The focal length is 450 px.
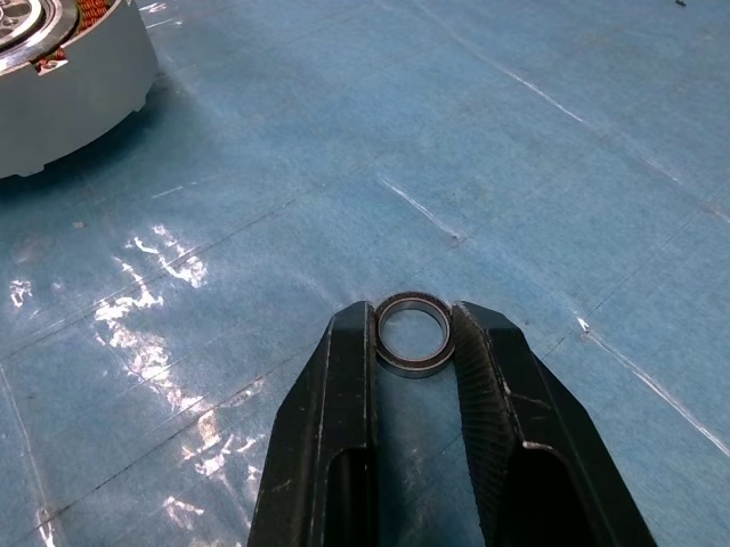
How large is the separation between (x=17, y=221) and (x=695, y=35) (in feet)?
0.881

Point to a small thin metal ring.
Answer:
(414, 334)

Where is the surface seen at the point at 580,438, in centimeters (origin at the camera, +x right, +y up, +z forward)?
(3.1, -2.3, 6.3)

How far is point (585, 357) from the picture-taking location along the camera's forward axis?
107 mm

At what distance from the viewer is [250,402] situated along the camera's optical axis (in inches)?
3.92

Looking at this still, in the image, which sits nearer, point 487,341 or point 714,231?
point 487,341

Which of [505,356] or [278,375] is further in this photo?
[278,375]

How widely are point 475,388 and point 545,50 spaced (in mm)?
163

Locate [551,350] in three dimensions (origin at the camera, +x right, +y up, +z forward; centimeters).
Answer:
(4.6, -1.8, 10.8)

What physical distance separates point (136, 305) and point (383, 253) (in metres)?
0.065

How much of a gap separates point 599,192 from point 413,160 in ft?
0.191

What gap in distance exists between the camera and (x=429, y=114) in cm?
15.9

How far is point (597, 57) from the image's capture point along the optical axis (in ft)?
0.600

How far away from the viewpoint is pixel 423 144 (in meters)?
0.150

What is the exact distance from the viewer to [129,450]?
0.092 m

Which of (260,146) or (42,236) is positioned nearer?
(42,236)

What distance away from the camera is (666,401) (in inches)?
3.95

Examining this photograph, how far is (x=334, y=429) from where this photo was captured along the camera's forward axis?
0.209ft
